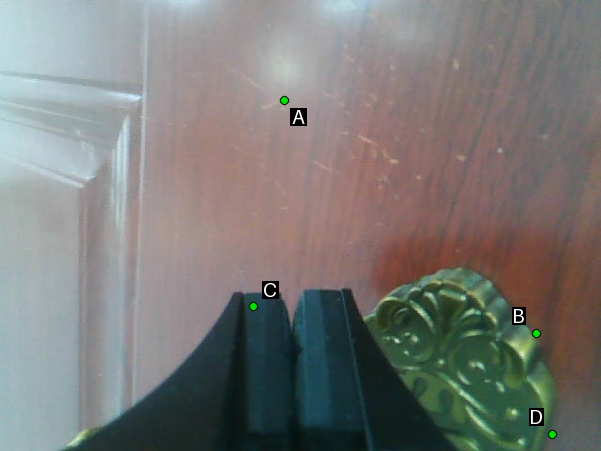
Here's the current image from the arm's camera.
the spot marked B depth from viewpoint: 11.5cm
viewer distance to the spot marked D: 11.2cm
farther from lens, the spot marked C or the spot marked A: the spot marked A
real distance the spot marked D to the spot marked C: 7.8cm
